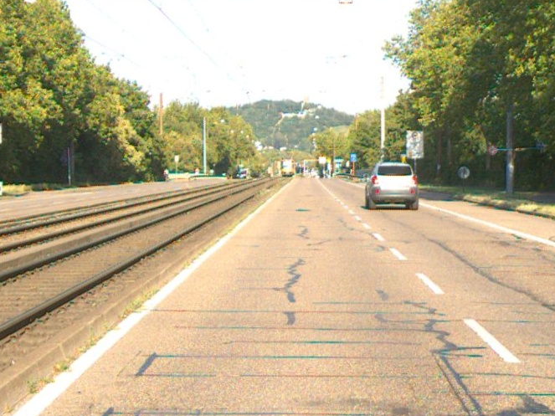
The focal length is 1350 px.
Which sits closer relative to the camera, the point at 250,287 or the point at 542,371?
the point at 542,371

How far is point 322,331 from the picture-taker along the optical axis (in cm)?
1282

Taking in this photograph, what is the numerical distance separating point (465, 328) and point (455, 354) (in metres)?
1.72

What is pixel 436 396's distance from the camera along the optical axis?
9096 mm

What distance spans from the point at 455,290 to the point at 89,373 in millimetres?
7680

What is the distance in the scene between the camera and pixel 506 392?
948cm

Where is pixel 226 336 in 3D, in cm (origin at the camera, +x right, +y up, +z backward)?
(-46, -111, -1236)

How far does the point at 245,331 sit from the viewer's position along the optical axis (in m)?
12.8

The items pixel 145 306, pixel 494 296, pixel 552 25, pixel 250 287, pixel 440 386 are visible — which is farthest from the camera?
pixel 552 25

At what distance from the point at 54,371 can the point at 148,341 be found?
2.09 meters

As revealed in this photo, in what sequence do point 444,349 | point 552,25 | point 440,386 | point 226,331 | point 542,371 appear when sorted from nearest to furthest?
point 440,386
point 542,371
point 444,349
point 226,331
point 552,25

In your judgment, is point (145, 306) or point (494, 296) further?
point (494, 296)

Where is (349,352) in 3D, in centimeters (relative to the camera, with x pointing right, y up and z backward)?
(60, -115, -1136)

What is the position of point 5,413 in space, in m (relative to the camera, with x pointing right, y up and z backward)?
(-1.65, -1.19, -8.36)

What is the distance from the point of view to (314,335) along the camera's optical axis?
12464 mm

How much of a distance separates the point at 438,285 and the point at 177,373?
7.96 meters

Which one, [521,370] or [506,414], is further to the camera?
[521,370]

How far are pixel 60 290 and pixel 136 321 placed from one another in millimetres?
6004

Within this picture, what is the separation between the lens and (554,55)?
5111cm

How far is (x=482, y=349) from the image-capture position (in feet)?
37.7

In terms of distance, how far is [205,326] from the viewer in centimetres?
1314

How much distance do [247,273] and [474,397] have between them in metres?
10.7

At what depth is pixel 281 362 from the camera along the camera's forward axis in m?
10.7
